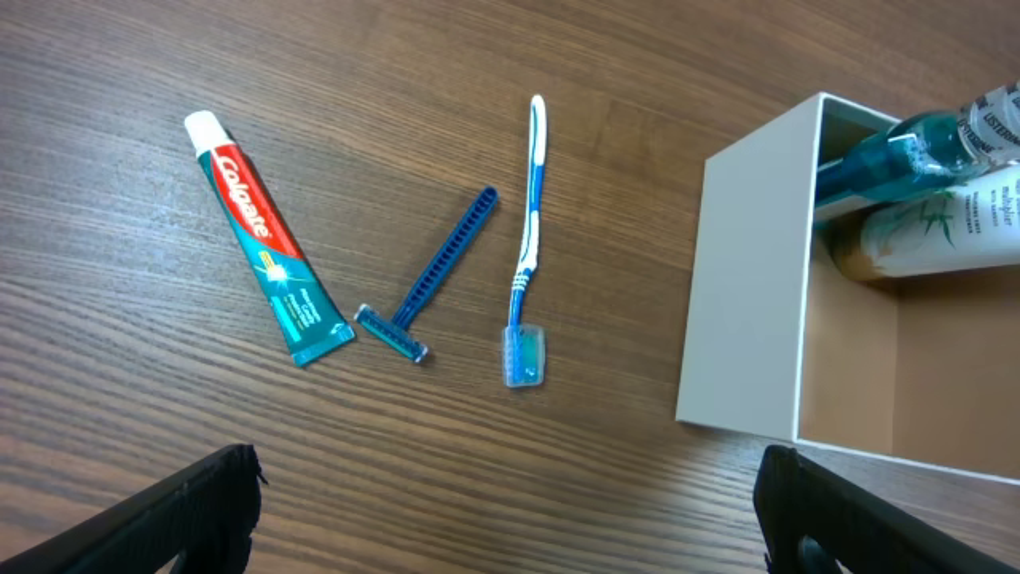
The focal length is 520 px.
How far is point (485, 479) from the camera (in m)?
0.301
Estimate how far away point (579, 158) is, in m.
0.346
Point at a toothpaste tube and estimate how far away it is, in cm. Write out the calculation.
Pixel: (316, 329)
Edge pixels: (195, 114), (326, 350)
Size in pixels = sqrt((326 - 195)**2 + (350 - 114)**2) = 270 px
Real size ~ 14.5 cm
Distance = focal length * real size / size in pixels = 520 * 14.5 / 270 = 27.9 cm
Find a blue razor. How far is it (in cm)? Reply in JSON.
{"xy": [388, 329], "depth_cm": 29.1}
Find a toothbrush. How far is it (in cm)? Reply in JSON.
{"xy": [521, 335], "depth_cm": 31.3}
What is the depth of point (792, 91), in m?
0.402
